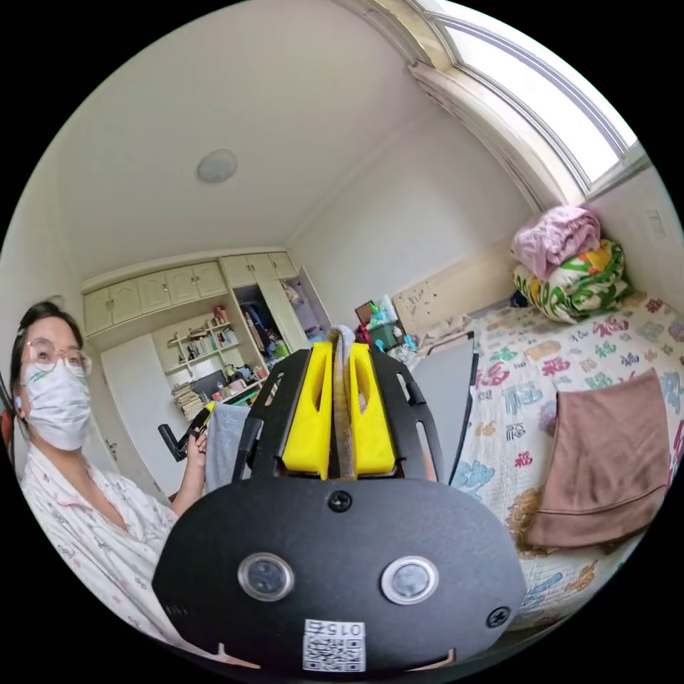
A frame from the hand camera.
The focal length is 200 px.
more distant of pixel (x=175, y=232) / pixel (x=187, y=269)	Pixel (x=187, y=269)
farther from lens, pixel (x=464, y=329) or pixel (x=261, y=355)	Pixel (x=261, y=355)
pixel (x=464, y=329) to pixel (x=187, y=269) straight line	3.96 m
